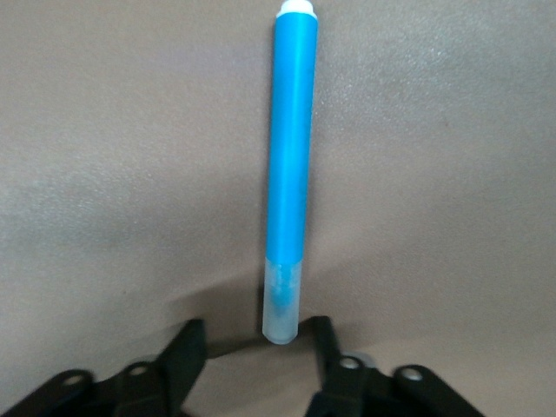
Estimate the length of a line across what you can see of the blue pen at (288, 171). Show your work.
Actual size ≈ 1.5 cm
Edges: (269, 170), (307, 173)
Apparent size = sqrt((307 - 269)^2 + (173 - 170)^2) = 38 px
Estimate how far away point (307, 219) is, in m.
0.14
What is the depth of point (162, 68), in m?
0.13
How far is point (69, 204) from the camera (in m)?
0.14
